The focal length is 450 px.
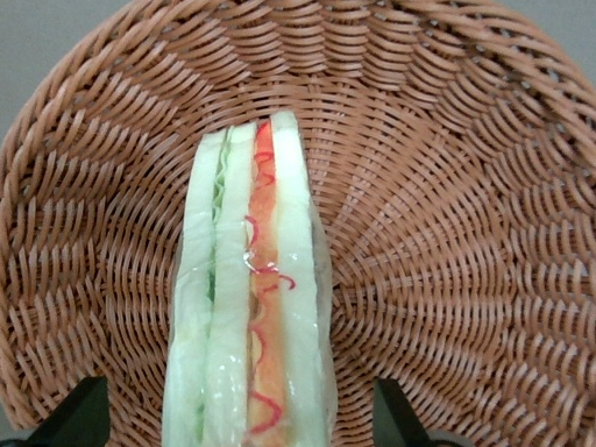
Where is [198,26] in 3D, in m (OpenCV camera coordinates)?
(-0.041, -0.081, 0.187)

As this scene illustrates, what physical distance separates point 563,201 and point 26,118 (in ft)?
0.754

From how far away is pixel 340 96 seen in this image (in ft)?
0.728

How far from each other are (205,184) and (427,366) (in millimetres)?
147

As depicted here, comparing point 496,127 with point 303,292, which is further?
point 496,127

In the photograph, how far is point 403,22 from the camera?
0.603 feet

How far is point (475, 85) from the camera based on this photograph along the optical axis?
0.195 m

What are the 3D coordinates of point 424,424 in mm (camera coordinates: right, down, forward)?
(68, 108, 241)

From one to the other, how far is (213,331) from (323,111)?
127 millimetres

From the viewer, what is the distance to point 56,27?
0.233 metres

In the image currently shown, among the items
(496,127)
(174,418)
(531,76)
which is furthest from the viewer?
(496,127)

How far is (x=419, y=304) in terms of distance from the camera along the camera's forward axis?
0.229 meters

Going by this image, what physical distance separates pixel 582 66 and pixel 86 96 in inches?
9.22

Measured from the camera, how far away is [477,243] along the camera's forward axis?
8.87 inches

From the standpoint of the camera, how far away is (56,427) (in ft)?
0.366

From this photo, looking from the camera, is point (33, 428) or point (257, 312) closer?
point (257, 312)

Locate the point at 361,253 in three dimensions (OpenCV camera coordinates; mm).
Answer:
(32, 15, 230)

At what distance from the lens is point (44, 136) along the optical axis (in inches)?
7.43

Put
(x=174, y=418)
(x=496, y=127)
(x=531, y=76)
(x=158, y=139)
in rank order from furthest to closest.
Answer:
(x=158, y=139)
(x=496, y=127)
(x=531, y=76)
(x=174, y=418)

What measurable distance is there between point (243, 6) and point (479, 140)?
12.1 cm

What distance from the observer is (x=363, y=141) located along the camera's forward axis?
0.730ft

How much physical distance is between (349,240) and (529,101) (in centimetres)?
9.8
